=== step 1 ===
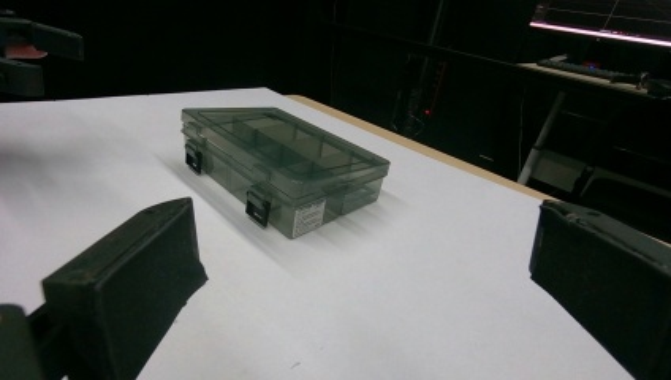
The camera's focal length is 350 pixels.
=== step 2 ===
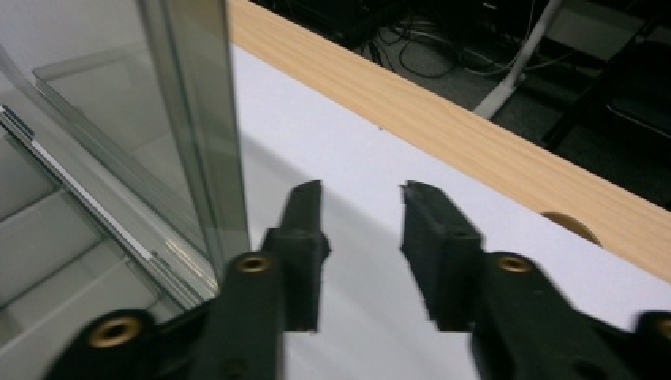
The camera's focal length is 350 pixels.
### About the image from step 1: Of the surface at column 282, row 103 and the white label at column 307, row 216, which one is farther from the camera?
The surface at column 282, row 103 is more distant.

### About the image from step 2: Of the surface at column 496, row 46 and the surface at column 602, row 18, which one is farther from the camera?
It would be the surface at column 496, row 46.

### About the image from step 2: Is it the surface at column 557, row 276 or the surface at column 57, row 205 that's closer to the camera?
The surface at column 57, row 205 is closer to the camera.

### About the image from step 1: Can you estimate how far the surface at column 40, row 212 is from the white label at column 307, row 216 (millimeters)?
Straight line: 217 mm.

